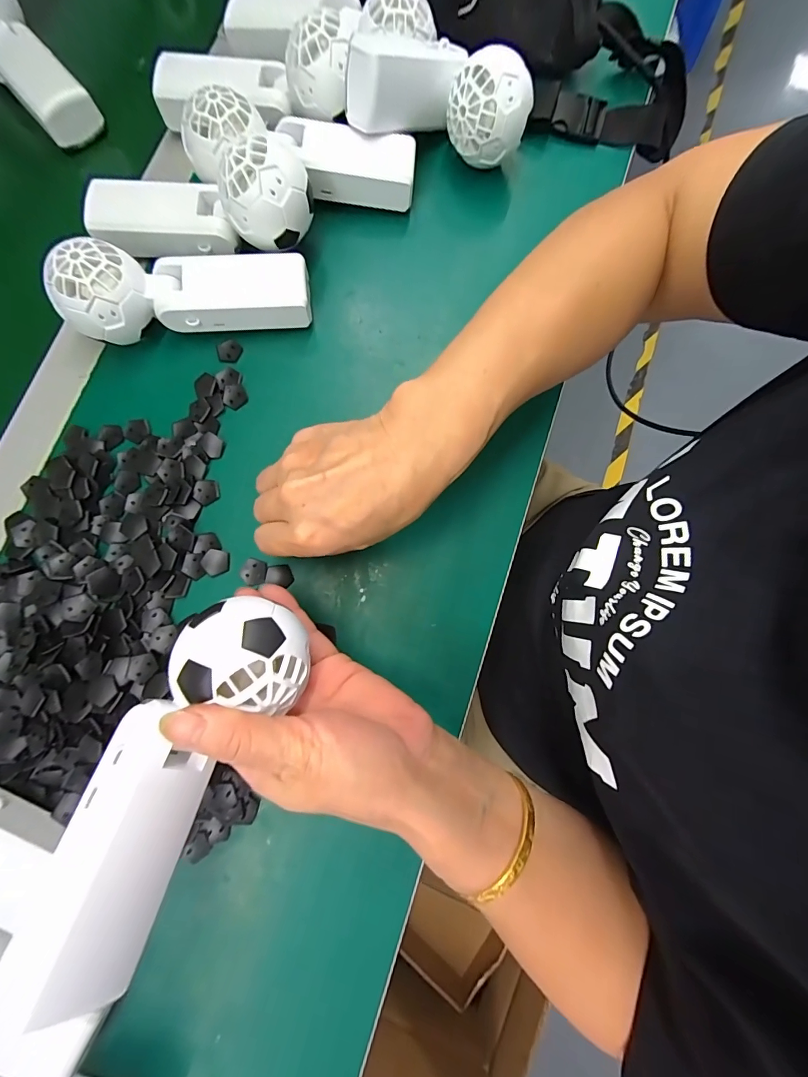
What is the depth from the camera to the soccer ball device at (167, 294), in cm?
28.9
